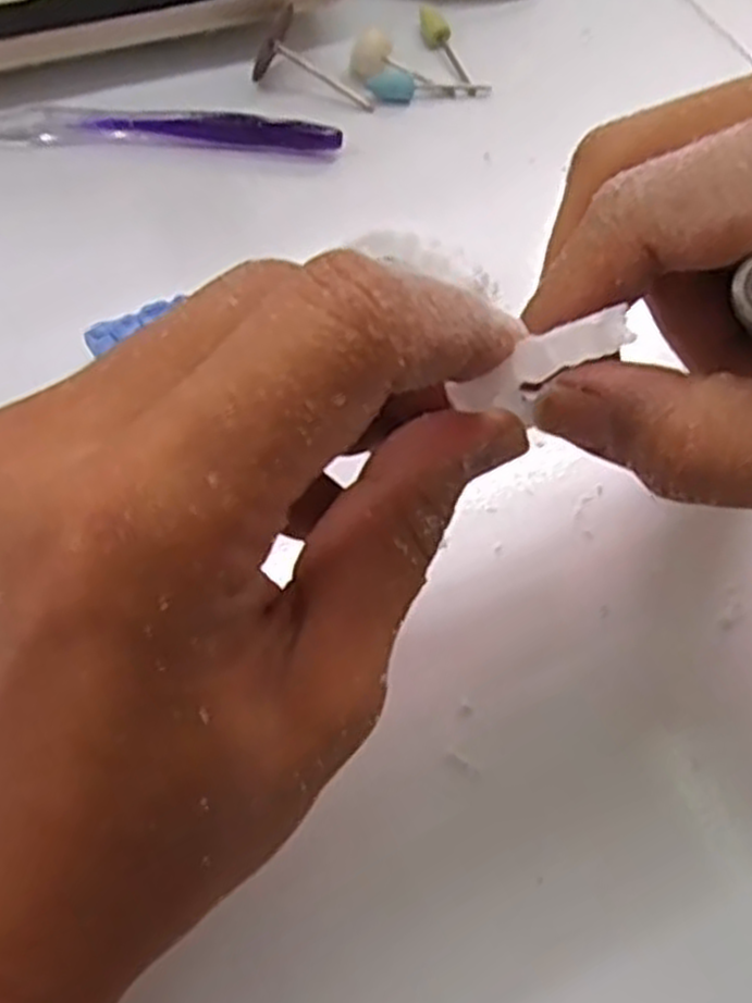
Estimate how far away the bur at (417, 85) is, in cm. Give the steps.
Endpoints: (363, 82), (491, 91)
True size ≈ 5.1 cm
Size in pixels = √((491 − 363)² + (91 − 82)²) = 128 px
Focal length ≈ 870 px
Distance = focal length × true size ÷ size in pixels = 870 × 5.1 ÷ 128 = 34.7 cm
